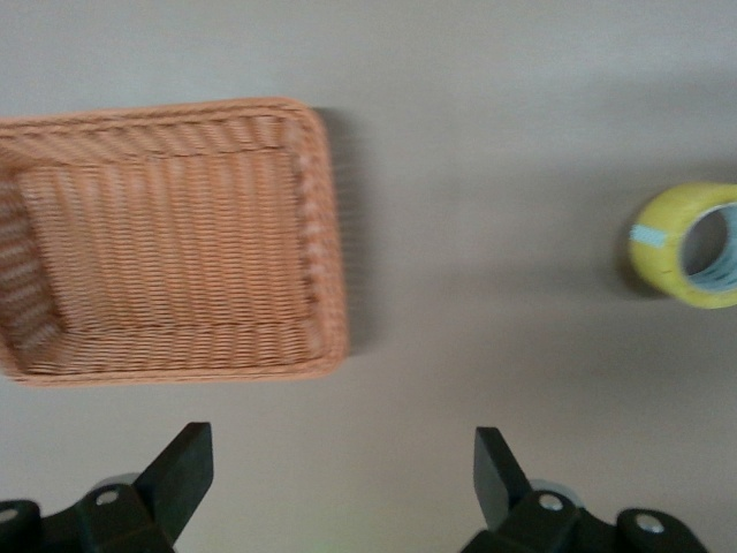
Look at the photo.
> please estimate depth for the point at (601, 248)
About 43.7cm
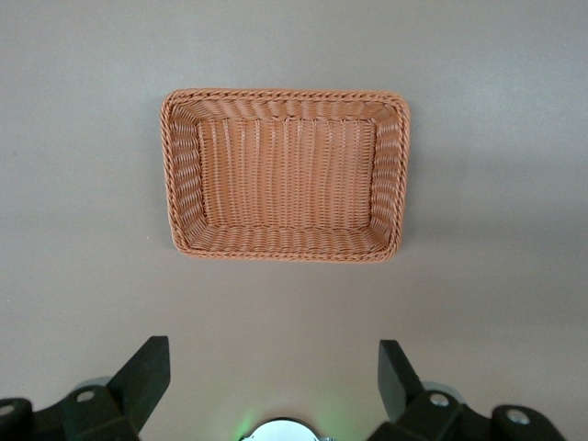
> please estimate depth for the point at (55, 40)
About 52.7cm
